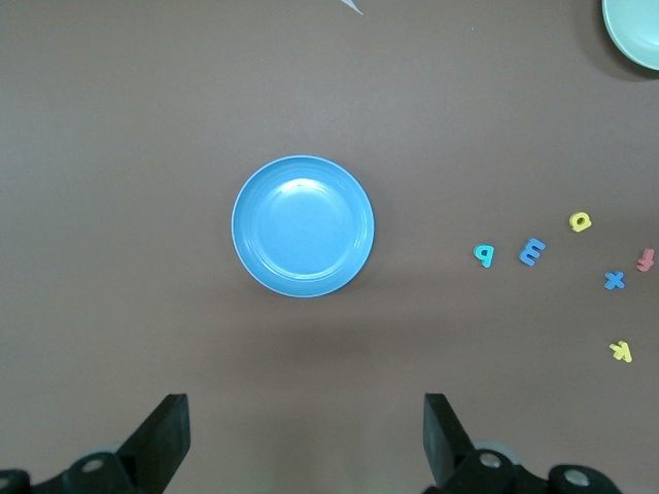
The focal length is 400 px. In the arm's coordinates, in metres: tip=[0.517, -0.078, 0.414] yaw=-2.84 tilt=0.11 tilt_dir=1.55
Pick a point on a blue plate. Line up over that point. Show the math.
Blue plate: at (304, 227)
Where the gripper would land: (335, 239)
Error right in the image ≈ -0.045 m
Error up in the image ≈ 0.017 m
Image right, in the arm's axes = (cos(yaw), sin(yaw)) = (cos(-2.84), sin(-2.84)) = (-0.955, -0.297)
Image up, in the arm's axes = (-sin(yaw), cos(yaw)) = (0.297, -0.955)
Move = error right · image right + error up · image up = -0.045 · (-0.955, -0.297) + 0.017 · (0.297, -0.955) = (0.048, -0.003) m
Target = tip + move = (0.517, -0.078) + (0.048, -0.003) = (0.565, -0.081) m
Length of the move = √(0.048² + (-0.003)²) = 0.048 m
Lined up before moving (within 0.02 m)? 0.048 ≥ 0.02, so no
